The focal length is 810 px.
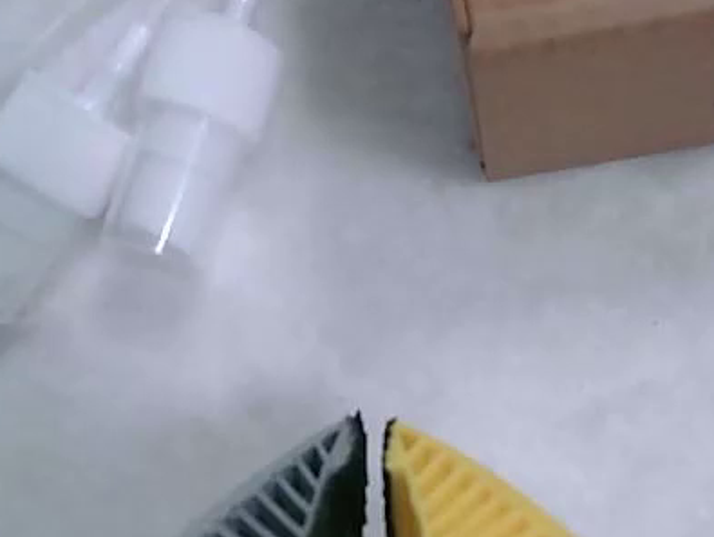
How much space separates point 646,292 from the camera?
0.535 feet

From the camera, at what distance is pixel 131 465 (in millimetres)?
171

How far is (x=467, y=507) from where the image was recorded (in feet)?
0.349

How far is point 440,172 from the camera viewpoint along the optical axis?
0.177 m

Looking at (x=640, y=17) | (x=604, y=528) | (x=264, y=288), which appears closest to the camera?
(x=640, y=17)

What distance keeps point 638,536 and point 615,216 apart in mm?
65

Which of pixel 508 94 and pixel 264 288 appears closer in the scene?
pixel 508 94

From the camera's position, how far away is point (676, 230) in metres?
0.165

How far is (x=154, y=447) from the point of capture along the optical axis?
0.561ft

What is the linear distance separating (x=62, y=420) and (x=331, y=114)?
0.087 metres

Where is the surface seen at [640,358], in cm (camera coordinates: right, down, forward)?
(5.7, 1.8, 16.0)

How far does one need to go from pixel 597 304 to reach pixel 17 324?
124mm

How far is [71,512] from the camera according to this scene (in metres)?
0.171

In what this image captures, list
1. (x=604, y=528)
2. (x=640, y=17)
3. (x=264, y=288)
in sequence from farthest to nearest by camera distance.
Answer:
(x=264, y=288) → (x=604, y=528) → (x=640, y=17)

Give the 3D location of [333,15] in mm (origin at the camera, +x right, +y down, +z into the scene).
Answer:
(-5, -57, 188)

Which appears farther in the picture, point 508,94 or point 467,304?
point 467,304

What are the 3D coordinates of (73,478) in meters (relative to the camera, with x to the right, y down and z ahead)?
(-0.058, 0.043, 0.172)

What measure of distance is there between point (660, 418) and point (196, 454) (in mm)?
94

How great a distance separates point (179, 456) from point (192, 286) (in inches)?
1.41

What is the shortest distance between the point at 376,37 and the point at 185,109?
0.154 feet

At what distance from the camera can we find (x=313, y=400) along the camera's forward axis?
0.553 feet

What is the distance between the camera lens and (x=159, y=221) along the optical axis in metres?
0.168

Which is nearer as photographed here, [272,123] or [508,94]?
[508,94]
